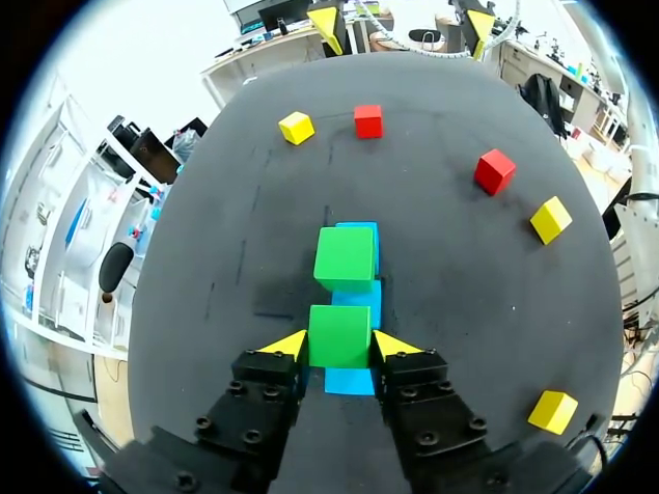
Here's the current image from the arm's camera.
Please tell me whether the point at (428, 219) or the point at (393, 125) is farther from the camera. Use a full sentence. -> Checking the point at (428, 219) against the point at (393, 125), the farther from the camera turns out to be the point at (393, 125).
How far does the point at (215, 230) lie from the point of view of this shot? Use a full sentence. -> The point at (215, 230) has a depth from the camera of 22.9 centimetres.
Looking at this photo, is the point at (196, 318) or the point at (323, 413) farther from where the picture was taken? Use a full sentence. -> From the camera's viewpoint, the farther of the point at (196, 318) and the point at (323, 413) is the point at (196, 318).
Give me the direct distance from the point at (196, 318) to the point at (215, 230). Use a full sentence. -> Measured point to point, the point at (196, 318) and the point at (215, 230) are 10.1 centimetres apart.
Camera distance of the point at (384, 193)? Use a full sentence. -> The distance between the lens and the point at (384, 193) is 19.6 centimetres.
